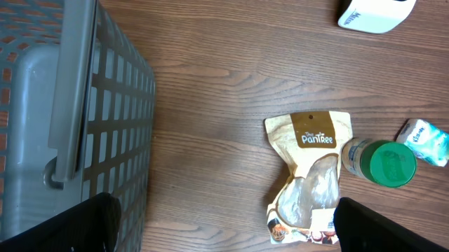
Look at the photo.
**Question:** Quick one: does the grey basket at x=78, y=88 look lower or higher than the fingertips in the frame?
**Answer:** higher

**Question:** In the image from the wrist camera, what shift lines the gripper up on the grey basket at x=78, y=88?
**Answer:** 8.2 cm left and 3.5 cm up

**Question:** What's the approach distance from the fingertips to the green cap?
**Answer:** 19.7 cm

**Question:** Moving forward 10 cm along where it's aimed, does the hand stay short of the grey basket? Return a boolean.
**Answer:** false

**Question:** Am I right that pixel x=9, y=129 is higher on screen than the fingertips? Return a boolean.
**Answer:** true

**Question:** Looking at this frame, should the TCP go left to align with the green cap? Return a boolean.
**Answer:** false

